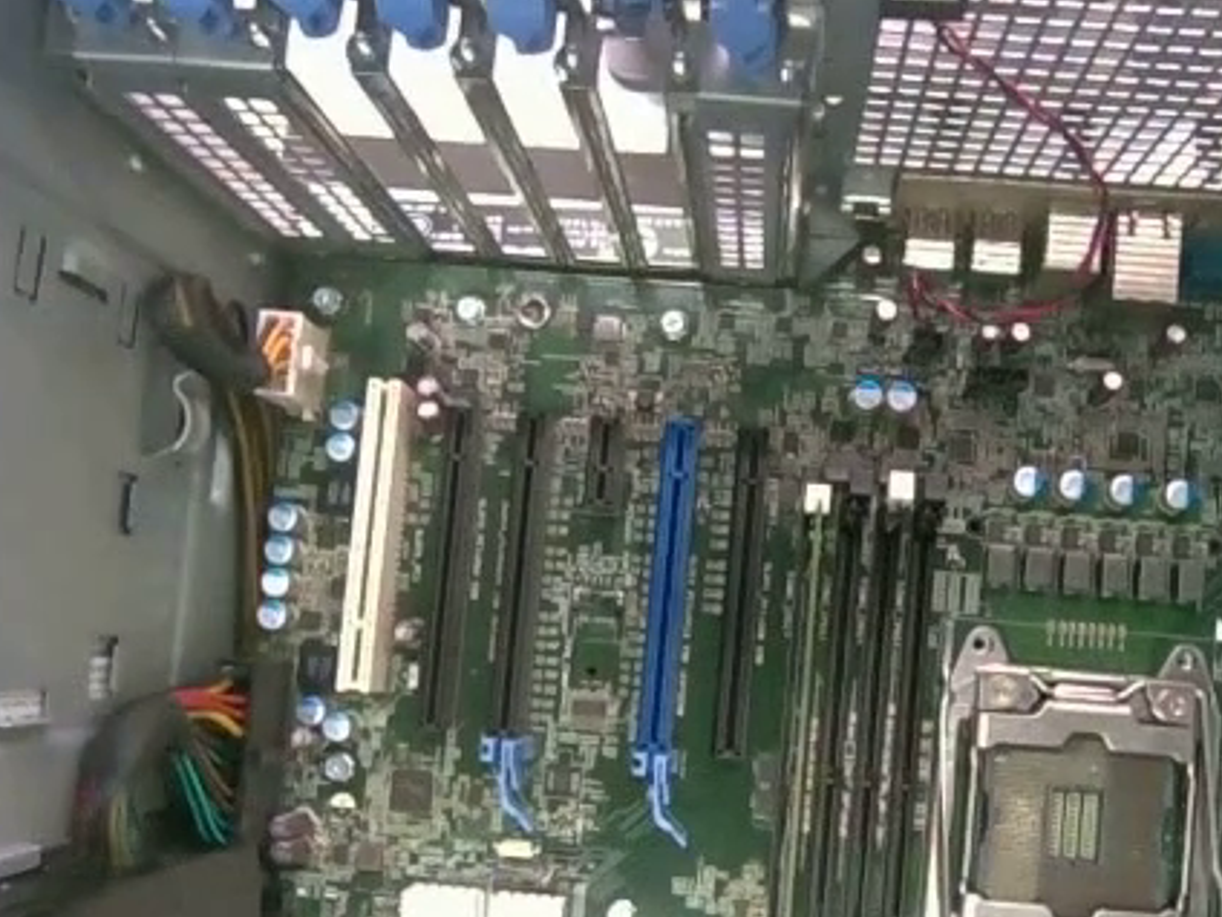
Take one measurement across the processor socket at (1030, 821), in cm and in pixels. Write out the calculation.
Physical size ≈ 7.7 cm
Edge pixels: (930, 814), (1215, 835)
Size in the image = √((1215 − 930)² + (835 − 814)²) = 286 px
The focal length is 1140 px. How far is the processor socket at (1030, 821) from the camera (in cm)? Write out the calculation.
Distance = focal length × physical size ÷ size in the image = 1140 × 7.7 ÷ 286 = 30.7 cm
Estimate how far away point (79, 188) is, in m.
0.24
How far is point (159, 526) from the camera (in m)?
0.28
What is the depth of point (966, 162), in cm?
28.0
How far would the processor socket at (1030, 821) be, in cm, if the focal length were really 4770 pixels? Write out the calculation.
Distance = focal length × physical size ÷ size in the image = 4770 × 7.7 ÷ 286 = 128.4 cm
